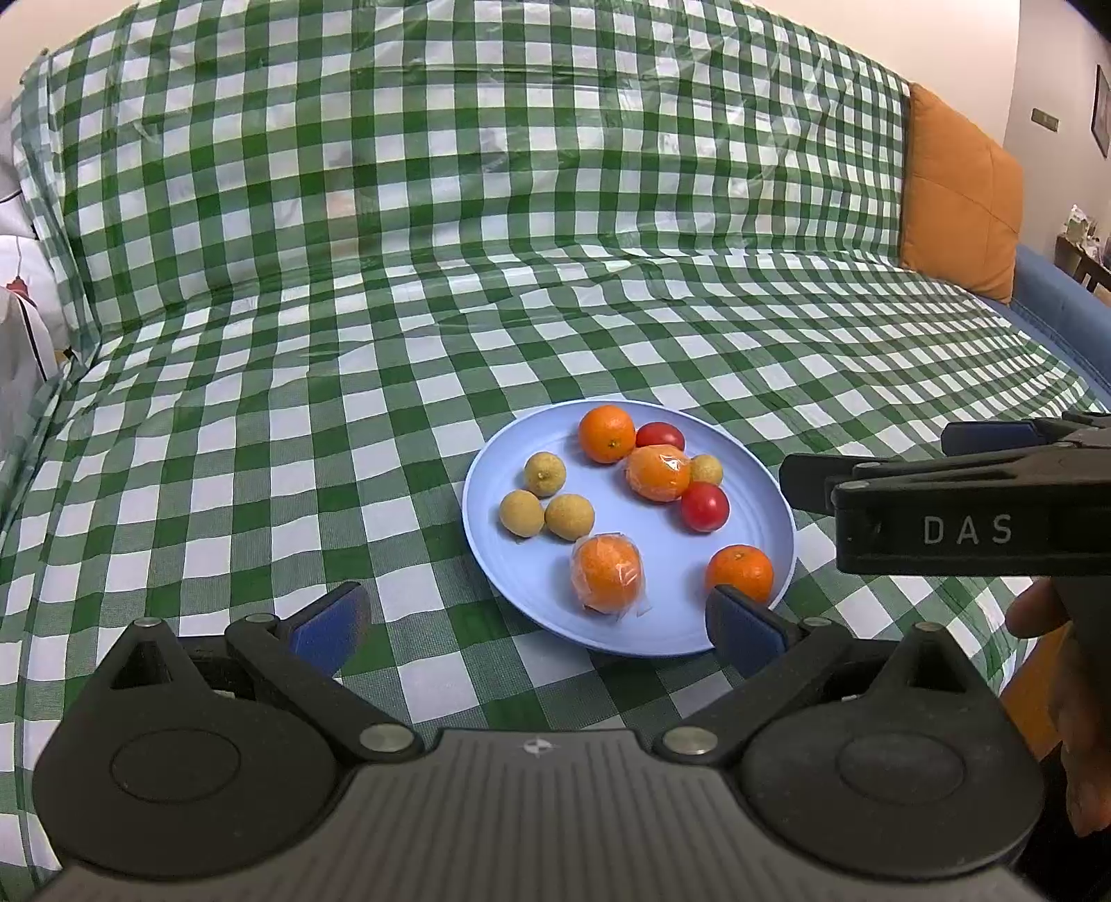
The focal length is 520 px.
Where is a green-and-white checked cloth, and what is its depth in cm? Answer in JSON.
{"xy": [348, 236], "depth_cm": 52.9}
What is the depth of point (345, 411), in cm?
38.5
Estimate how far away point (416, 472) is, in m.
0.344
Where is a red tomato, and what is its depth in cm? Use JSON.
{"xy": [703, 505], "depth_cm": 30.2}
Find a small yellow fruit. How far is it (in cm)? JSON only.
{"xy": [522, 515], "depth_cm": 29.4}
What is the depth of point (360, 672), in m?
0.232
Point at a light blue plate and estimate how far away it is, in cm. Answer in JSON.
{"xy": [530, 571], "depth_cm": 28.5}
